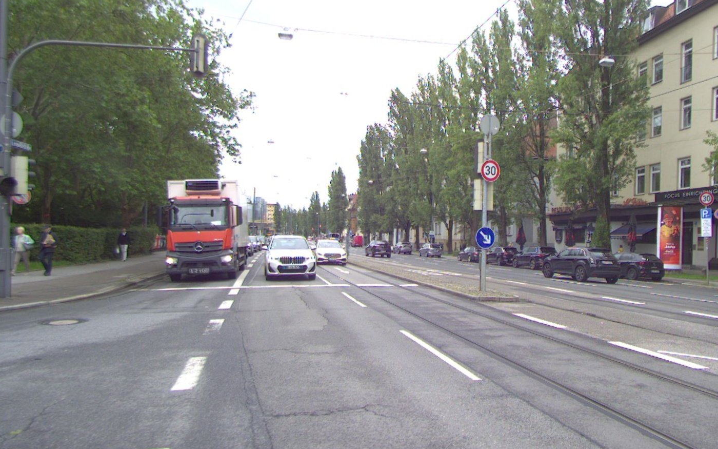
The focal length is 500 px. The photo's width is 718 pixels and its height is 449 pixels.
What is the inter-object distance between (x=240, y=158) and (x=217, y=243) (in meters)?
21.6

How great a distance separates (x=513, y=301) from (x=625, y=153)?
36302mm

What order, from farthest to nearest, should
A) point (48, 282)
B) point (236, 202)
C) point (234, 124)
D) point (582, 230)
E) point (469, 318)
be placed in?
point (582, 230)
point (234, 124)
point (236, 202)
point (48, 282)
point (469, 318)

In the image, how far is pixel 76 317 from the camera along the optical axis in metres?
9.55

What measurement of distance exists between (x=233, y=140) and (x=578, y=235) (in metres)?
33.9

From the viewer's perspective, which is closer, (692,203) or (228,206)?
(228,206)

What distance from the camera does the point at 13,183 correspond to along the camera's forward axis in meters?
12.0

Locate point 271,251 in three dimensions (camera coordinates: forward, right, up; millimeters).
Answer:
(18336, -3144, -928)

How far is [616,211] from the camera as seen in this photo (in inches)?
1647

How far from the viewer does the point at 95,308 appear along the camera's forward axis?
34.0 ft

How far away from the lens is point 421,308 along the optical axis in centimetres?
1058

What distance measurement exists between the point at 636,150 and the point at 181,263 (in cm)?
3787

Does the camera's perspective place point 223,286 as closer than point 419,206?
Yes

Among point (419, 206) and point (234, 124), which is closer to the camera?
point (234, 124)

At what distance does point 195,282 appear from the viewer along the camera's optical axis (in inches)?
635

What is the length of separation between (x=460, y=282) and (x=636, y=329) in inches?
283

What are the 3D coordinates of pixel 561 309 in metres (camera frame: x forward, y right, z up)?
(11.04, 4.53, -1.82)

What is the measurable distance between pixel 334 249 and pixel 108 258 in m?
12.3

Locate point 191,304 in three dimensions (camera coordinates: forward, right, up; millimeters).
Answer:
(11195, -3640, -1677)

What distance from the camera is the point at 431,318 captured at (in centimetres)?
940

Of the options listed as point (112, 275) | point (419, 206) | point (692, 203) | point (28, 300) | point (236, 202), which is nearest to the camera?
point (28, 300)

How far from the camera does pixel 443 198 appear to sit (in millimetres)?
62486

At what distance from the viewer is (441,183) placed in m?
61.3
